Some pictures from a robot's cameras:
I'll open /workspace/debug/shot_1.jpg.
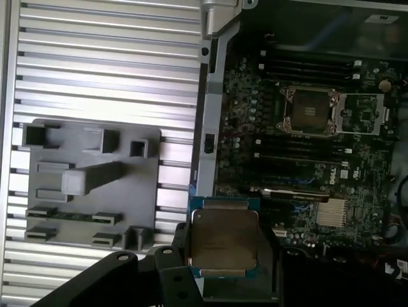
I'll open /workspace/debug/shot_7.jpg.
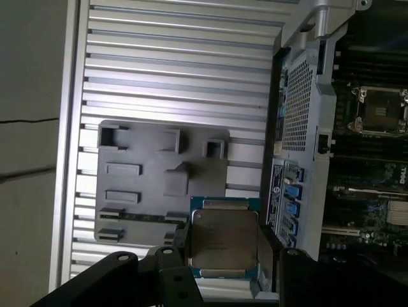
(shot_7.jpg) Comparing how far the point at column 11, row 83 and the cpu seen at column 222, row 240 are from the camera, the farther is the point at column 11, row 83.
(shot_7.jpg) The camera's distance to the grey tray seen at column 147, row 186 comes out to 428 millimeters.
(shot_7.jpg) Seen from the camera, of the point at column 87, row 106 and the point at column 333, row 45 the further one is the point at column 87, row 106.
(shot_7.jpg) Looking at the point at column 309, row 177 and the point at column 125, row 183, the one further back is the point at column 125, row 183.
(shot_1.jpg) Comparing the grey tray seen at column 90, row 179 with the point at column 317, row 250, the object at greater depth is the point at column 317, row 250.
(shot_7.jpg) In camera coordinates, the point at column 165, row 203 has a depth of 429 millimeters.
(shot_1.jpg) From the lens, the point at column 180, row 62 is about 421 millimeters away.
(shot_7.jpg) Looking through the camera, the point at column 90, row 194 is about 437 millimeters away.
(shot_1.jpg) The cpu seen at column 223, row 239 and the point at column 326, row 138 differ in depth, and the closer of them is the cpu seen at column 223, row 239.
